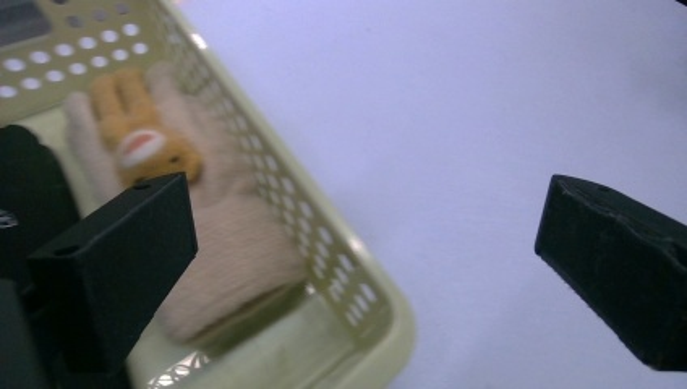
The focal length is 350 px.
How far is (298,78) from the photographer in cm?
29.7

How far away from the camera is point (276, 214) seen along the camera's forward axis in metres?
0.191

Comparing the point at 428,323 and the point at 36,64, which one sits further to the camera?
the point at 36,64

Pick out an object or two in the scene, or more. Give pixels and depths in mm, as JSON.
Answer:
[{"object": "pinkish soft cloth", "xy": [235, 250], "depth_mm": 169}, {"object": "plush toy", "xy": [141, 141], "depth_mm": 171}]

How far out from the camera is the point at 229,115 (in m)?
0.190

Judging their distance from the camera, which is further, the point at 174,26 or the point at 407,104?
the point at 407,104

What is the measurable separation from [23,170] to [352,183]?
0.194 meters

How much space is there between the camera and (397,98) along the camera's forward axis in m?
0.296

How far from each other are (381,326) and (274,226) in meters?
0.072

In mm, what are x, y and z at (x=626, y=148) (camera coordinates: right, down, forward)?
(233, -38, 287)

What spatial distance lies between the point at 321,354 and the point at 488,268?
0.117 meters

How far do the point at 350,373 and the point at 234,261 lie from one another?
0.251 feet

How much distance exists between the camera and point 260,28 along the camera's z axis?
0.326 meters

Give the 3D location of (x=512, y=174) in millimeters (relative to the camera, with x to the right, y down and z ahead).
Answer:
(128, -16, 266)

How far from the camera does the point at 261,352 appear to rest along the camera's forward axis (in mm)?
186

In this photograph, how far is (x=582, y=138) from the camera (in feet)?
0.947

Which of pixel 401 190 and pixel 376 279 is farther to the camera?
pixel 401 190

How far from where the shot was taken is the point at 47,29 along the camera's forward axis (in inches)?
9.40
